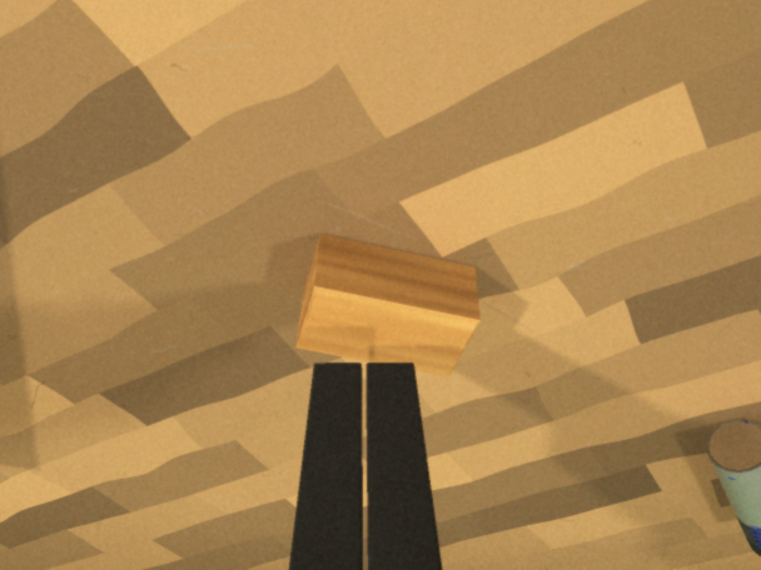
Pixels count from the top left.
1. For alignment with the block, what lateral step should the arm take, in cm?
0.5 centimeters to the right.
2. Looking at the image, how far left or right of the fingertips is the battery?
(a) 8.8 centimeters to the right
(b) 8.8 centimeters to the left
(a) 8.8 centimeters to the right
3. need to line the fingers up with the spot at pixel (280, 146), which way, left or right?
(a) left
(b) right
(a) left
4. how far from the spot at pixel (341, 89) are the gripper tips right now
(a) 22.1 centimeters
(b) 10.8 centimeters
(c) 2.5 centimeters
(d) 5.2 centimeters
(d) 5.2 centimeters
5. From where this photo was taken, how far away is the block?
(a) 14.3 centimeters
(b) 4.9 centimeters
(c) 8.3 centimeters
(a) 14.3 centimeters
